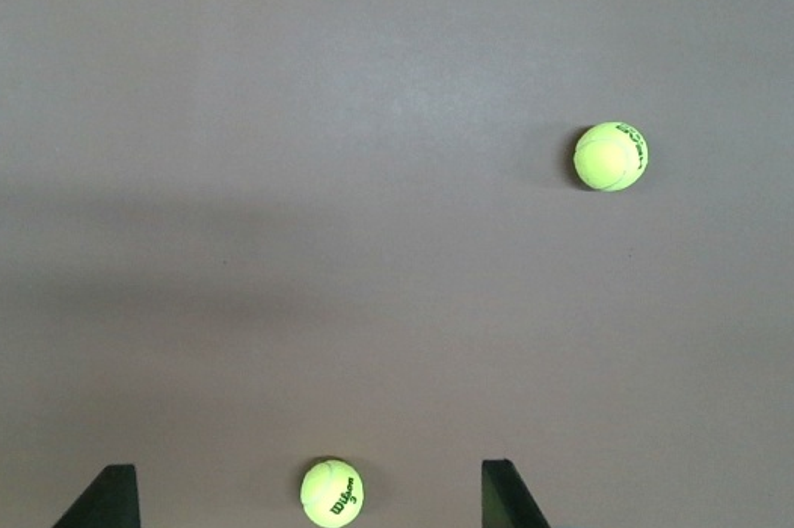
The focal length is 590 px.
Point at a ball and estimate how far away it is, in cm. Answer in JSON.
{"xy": [612, 148], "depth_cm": 55.1}
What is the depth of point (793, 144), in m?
0.612
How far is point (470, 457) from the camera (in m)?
0.670
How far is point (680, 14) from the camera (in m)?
0.580
